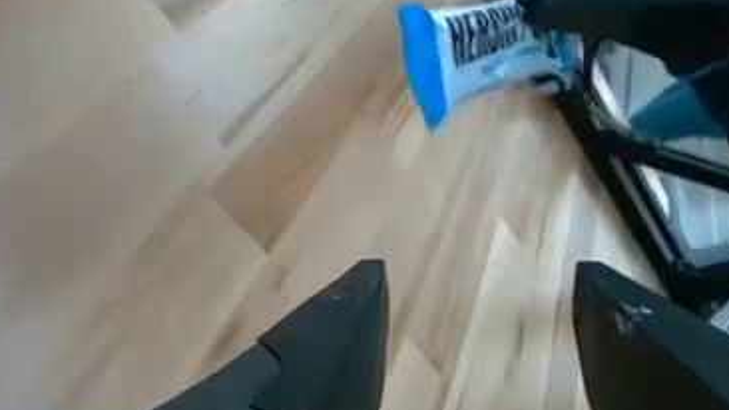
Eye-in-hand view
For my depth test, please say which of the bar @ (475, 42) and the spot at (114, 281) is the farther object.
the spot at (114, 281)
If you measured from the camera, how much farther would the spot at (421, 381) be than the spot at (92, 311), in cm?
11.5 centimeters
Compared with the spot at (604, 32), is the spot at (656, 331) farther from the camera? Return a boolean.
false
Range to the spot at (255, 319), in cm?
26.5 centimeters
